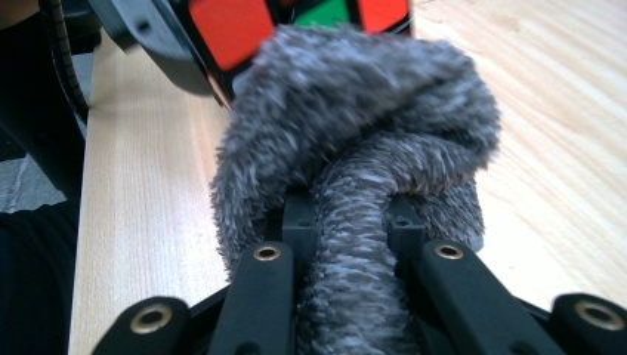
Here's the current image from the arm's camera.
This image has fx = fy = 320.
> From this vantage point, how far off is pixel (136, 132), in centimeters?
About 25.2 cm.
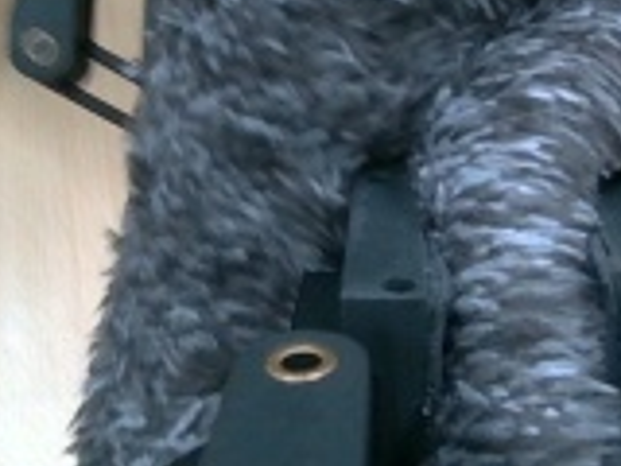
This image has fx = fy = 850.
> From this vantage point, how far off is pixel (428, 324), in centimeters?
About 7.6 cm.
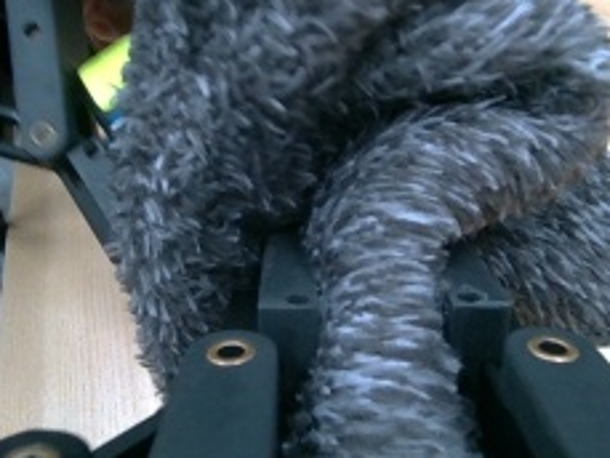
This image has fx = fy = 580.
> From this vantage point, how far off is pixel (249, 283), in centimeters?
About 8.8 cm.
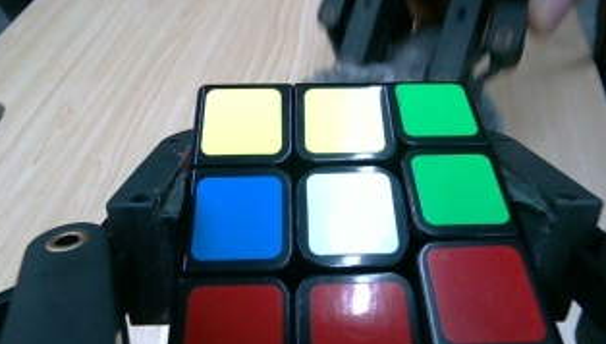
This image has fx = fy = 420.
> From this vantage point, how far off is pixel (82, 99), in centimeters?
About 38.3 cm.
